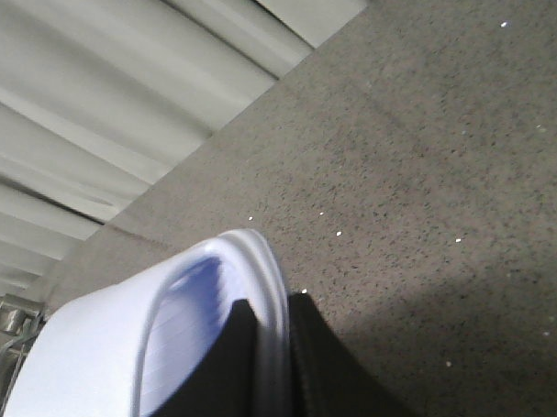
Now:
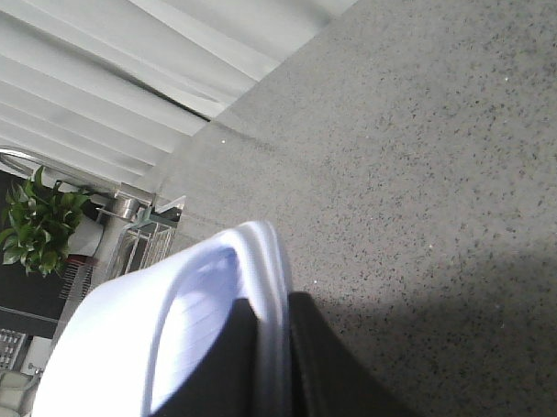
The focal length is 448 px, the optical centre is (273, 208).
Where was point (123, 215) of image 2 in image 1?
[7, 329]
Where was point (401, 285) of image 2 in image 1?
hidden
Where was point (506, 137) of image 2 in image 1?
[343, 208]
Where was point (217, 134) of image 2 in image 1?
[110, 236]
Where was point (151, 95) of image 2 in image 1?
[43, 203]
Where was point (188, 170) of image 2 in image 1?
[82, 274]
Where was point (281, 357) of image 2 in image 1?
on the gripper
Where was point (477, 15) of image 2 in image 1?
[317, 127]
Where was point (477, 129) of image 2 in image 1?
[325, 204]
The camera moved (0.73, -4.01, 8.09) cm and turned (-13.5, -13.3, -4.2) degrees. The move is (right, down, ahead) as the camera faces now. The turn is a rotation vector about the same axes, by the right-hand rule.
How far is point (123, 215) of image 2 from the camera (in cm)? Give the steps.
Match in image 1: (7, 329)
Lens distortion: small
Corrected for the turn = (7, 329) rotated by (13.5, 13.3, 4.2) degrees = (135, 200)
Disparity in y = 200 - 215 = -15 px
Pixels from centre = 200 - 208 = -8 px
Depth = (focal length * move down - pixels from centre * move ahead) / disparity = (448 * (-4.01) - (-8) * 8.09) / (-15) = (-1796.48 - (-64.72)) / (-15) = -1731.76 / (-15) = 115.5 cm
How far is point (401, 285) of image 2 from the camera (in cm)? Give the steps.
Match in image 1: hidden, so can't triangulate
Estimated depth ≈ 33.5 cm
